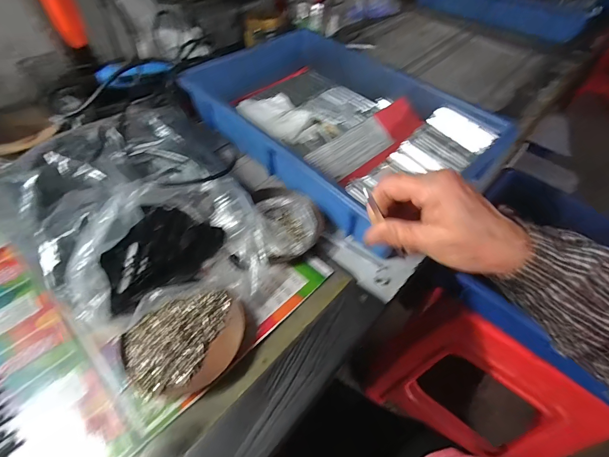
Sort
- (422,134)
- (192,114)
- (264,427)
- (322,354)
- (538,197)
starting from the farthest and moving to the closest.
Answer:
(538,197)
(192,114)
(422,134)
(322,354)
(264,427)

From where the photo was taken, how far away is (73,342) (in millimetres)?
335

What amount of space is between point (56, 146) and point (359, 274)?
0.39m

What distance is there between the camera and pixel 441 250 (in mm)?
248

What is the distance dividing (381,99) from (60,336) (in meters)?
0.57

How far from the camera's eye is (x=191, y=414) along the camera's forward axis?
0.29 m

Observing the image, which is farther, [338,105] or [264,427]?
[338,105]

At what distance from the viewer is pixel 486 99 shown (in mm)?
674

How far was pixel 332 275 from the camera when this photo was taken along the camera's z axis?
1.283ft

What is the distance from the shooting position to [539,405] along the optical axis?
52.0 cm

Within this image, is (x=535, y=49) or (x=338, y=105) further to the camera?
(x=535, y=49)

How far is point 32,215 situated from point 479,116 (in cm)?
57.9

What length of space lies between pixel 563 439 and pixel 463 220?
50.2 cm

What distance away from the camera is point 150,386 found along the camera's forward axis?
0.30m

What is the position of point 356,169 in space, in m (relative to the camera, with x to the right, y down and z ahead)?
(0.075, -0.085, 0.488)

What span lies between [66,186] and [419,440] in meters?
0.56

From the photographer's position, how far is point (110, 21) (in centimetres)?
49.3

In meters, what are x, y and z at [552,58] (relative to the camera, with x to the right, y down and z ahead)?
(0.596, -0.408, 0.801)

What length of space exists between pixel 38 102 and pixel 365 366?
0.92 meters

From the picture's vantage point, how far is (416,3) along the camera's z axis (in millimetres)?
982

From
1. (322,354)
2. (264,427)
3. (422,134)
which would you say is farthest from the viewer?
(422,134)

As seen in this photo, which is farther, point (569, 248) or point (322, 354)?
point (322, 354)

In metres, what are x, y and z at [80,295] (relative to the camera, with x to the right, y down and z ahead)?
(-0.205, 0.061, 0.306)
